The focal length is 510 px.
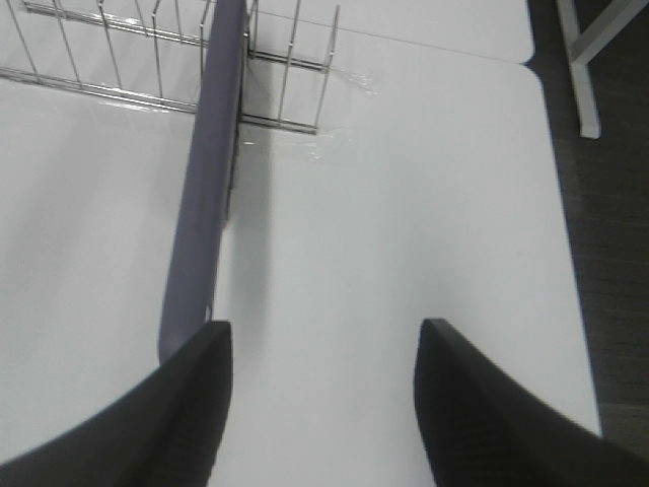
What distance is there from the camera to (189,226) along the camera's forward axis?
0.31 m

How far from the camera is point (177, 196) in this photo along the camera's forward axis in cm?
44.8

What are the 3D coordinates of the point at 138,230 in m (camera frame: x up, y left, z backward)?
(-0.004, 0.156, -0.428)

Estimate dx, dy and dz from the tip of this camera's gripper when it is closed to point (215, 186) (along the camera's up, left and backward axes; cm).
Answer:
(5.7, 7.1, -20.8)

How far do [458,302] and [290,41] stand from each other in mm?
319

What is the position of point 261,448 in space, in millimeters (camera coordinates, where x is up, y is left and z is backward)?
(-168, 48, -385)

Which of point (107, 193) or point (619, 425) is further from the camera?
point (619, 425)

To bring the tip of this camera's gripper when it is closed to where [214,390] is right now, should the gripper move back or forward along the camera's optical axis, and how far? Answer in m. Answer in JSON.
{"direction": "back", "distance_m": 0.020}

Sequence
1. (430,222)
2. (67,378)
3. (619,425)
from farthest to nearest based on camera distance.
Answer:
(619,425) > (430,222) > (67,378)

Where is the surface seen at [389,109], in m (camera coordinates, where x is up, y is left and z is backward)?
(0.123, -0.069, -0.534)

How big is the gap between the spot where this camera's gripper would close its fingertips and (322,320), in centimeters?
31.6

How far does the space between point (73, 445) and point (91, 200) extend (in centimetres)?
40.0

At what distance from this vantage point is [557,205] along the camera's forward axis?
1.744 feet

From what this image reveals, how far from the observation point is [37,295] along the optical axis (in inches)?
15.41

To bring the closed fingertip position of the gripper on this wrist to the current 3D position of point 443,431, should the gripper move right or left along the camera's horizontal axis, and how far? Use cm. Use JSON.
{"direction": "right", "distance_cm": 2.3}

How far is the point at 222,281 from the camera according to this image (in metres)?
0.43

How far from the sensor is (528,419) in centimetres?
7.7

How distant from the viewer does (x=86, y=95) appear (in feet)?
1.53

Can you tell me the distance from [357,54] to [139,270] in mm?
321

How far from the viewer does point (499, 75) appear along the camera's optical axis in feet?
1.93

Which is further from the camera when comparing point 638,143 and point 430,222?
point 638,143

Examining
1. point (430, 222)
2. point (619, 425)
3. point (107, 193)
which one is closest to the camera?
point (107, 193)

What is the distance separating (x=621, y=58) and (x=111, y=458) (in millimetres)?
2086

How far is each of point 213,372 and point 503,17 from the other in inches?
25.33

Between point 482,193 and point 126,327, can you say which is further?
point 482,193

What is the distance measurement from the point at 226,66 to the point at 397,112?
20.9 cm

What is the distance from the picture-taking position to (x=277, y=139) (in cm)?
49.2
